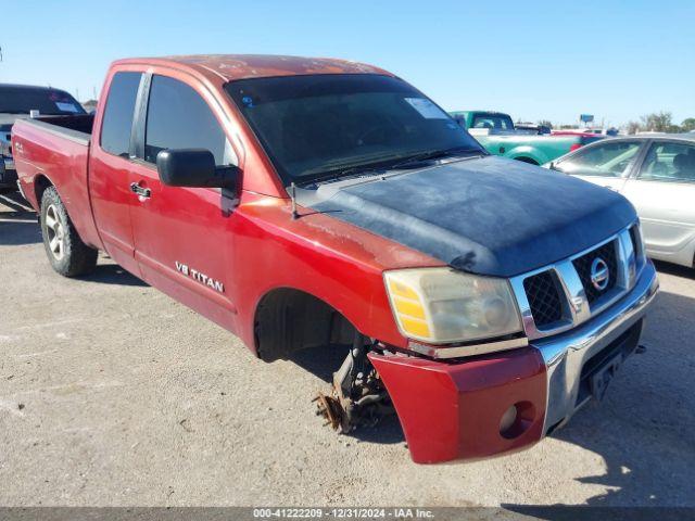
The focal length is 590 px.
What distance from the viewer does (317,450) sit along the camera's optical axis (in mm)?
2943

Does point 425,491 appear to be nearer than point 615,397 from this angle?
Yes

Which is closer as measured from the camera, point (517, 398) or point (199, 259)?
point (517, 398)

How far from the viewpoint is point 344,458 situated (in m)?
2.89

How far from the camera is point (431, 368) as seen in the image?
2.10 metres

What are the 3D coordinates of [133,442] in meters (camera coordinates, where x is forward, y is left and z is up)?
(3.00, 1.09, -0.92)

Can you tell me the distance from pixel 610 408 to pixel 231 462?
2066mm

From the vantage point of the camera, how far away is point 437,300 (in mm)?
2146

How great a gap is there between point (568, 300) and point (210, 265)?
1.84m

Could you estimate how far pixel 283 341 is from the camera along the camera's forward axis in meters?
3.01

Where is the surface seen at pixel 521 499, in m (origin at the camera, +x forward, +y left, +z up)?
(2.60, -0.77, -1.05)

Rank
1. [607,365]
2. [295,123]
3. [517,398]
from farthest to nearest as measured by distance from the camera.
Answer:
1. [295,123]
2. [607,365]
3. [517,398]

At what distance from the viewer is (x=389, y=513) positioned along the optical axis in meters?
2.52

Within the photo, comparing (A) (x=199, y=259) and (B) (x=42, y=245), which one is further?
(B) (x=42, y=245)

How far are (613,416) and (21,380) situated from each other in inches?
136

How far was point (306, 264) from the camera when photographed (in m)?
2.49

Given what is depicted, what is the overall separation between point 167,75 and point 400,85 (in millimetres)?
1506

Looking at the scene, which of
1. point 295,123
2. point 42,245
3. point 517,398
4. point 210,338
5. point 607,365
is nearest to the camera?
point 517,398

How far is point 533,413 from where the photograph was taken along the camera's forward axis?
2.21m

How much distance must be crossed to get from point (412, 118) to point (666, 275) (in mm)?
3700

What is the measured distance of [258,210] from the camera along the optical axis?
2.81m

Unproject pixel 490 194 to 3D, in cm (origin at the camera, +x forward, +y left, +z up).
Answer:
(271, -65, 30)

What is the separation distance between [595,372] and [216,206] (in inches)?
77.2
